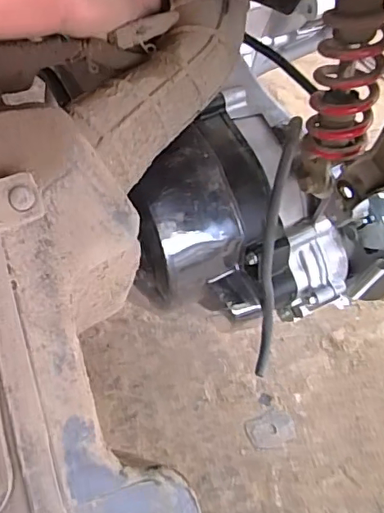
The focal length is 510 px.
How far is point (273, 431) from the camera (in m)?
0.569
